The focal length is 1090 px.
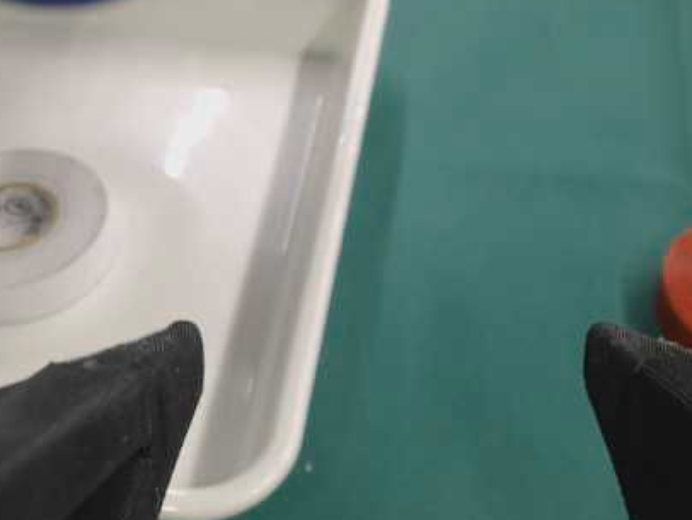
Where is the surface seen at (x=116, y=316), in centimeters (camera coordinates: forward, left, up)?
(42.8, 9.0, -2.2)

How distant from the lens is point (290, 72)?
1.717ft

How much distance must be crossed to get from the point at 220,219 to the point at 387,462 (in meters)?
0.137

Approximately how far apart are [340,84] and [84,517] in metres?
0.372

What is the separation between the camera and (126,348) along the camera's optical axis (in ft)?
0.479

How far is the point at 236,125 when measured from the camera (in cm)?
49.9

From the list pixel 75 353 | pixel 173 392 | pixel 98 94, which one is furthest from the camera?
pixel 98 94

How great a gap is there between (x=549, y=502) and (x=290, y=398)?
0.099m

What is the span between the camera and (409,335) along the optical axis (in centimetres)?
42.1

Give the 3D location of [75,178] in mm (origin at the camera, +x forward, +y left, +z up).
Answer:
(444, 109, 33)

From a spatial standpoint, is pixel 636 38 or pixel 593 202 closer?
pixel 593 202

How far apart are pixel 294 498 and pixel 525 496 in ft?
0.266

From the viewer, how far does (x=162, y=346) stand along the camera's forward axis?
146 mm

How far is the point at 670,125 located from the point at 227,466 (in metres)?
0.262

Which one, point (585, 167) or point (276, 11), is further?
point (276, 11)

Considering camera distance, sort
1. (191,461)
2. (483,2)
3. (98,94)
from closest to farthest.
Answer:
(191,461), (98,94), (483,2)

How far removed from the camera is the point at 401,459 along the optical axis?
385 mm

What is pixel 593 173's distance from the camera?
0.478m

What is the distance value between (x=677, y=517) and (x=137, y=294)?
1.075ft

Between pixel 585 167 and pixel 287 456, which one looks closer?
pixel 287 456

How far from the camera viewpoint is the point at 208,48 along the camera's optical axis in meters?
0.534

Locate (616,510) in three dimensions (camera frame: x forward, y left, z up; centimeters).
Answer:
(37.1, -9.4, -8.7)

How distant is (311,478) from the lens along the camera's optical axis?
0.381 m
